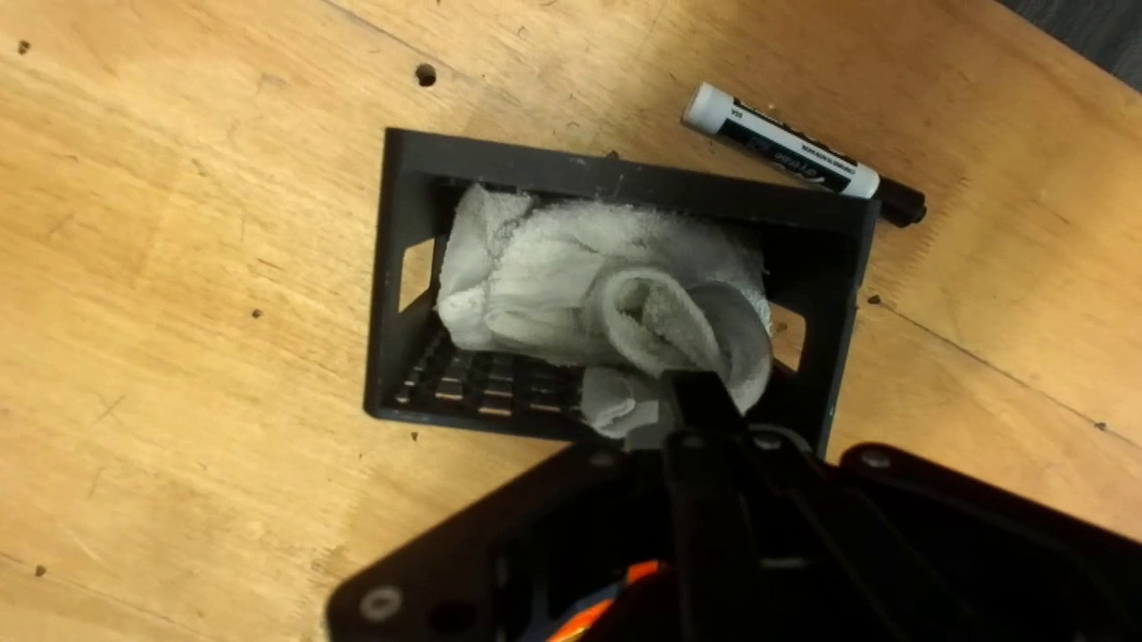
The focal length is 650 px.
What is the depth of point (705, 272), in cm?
21.4
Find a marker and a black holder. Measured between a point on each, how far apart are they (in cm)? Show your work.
Marker: pixel (719, 114), depth ≈ 28.3 cm
Black holder: pixel (438, 384), depth ≈ 20.9 cm
Offset in the image plane ≈ 15.3 cm
Depth offset = 28.3 - 20.9 = 7.4 cm
Distance = √(offset in the image plane² + depth offset²) = √(15.3² + 7.4²) = 17.0 cm
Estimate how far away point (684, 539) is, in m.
0.091
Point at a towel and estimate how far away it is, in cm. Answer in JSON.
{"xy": [612, 288], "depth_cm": 19.4}
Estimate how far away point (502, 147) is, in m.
0.168
